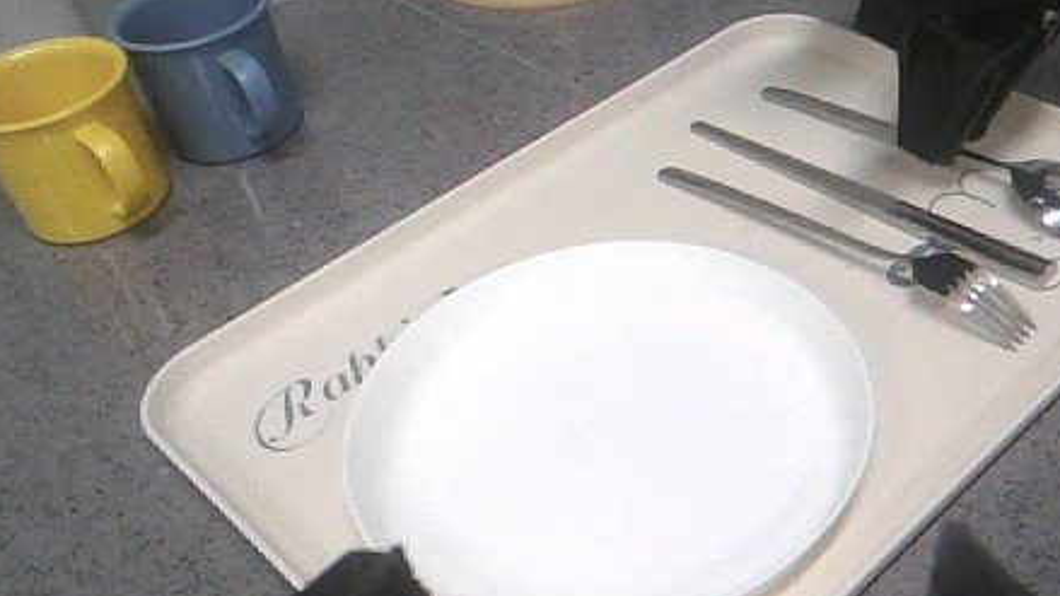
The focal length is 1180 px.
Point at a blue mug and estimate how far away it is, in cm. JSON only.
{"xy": [201, 39], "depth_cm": 53.6}
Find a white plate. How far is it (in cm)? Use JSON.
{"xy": [614, 433], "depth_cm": 42.7}
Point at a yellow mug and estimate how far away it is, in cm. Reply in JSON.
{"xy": [56, 124], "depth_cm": 50.1}
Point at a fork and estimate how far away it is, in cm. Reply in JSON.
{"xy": [969, 288], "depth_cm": 45.7}
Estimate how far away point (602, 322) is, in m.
0.470
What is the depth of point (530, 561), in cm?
38.8
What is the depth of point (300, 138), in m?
0.596
